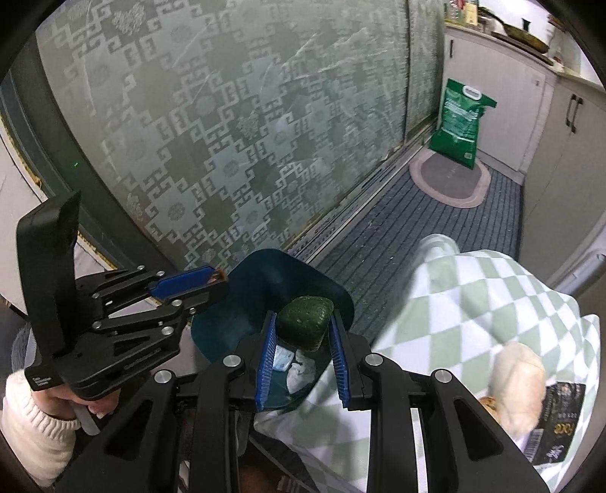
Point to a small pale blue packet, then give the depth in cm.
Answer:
[282,358], 54.6 cm

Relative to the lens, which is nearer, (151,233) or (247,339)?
(247,339)

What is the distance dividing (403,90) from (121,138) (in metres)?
0.82

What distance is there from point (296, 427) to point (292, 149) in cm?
44.0

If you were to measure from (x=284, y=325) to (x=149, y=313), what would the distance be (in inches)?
3.50

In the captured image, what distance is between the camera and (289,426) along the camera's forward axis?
0.12 metres

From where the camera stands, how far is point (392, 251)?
0.70 metres

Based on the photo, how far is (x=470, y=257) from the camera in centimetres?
17.2

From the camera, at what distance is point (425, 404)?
6.1 cm

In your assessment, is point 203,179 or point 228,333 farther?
point 228,333

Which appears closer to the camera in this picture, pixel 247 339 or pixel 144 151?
pixel 247 339

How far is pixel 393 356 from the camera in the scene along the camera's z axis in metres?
0.13

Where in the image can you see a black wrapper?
(557,421)

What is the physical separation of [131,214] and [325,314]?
0.29 m

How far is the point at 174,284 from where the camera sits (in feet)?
0.56

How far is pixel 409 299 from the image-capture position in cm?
15.2

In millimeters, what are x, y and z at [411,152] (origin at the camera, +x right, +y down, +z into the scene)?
(500, -471, 901)

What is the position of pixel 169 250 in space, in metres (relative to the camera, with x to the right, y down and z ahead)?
(-0.216, -0.008, 0.334)

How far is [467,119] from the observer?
75.9cm
